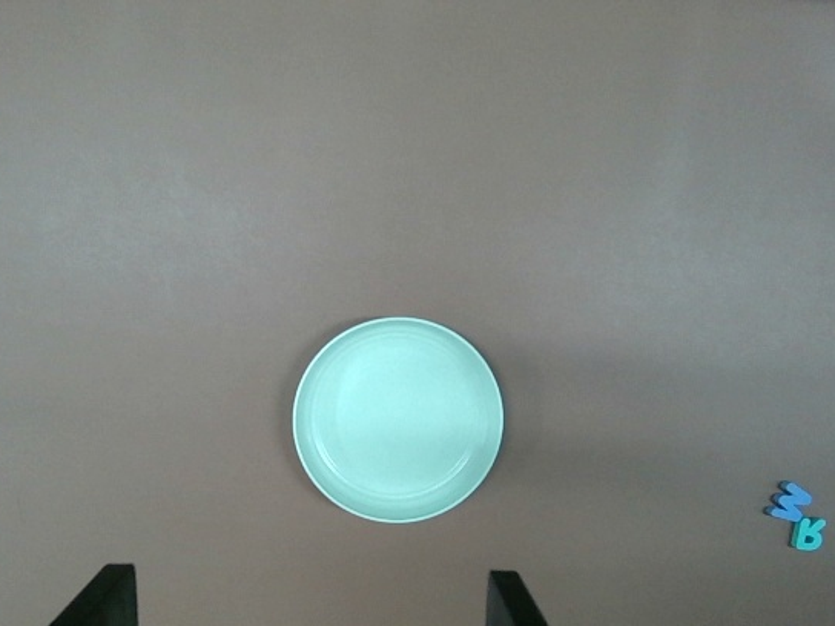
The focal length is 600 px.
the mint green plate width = 19.8 cm
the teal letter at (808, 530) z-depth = 60.7 cm
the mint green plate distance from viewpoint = 58.4 cm
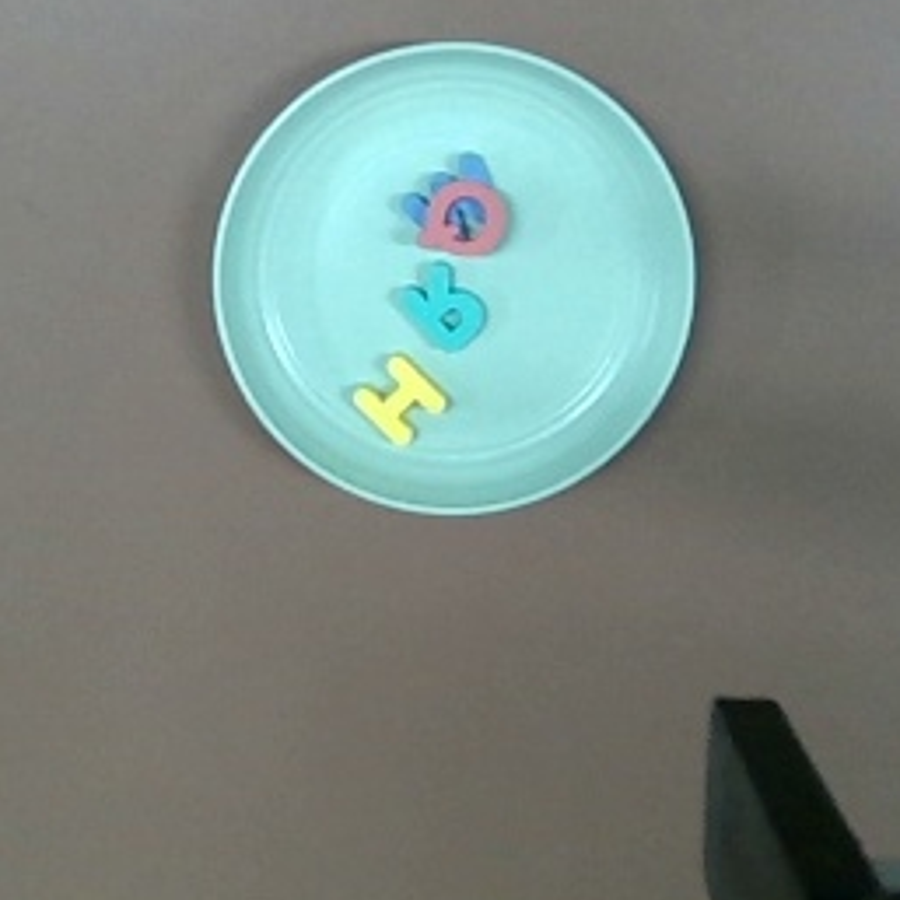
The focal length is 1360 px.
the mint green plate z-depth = 59.0 cm
